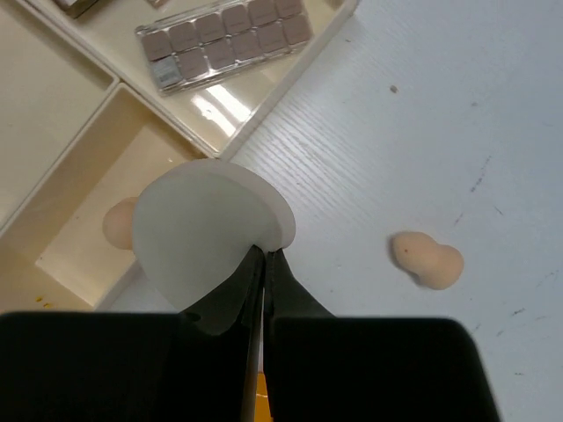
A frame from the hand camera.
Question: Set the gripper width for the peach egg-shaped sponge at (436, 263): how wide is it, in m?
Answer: 0.031 meters

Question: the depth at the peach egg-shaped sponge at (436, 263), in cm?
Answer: 27.2 centimeters

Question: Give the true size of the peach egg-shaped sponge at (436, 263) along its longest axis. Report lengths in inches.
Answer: 2.2 inches

